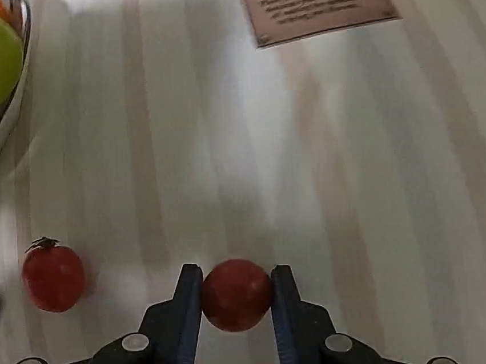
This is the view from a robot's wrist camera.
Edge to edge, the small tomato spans 2 centimeters.
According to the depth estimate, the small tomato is 11 centimeters from the camera.
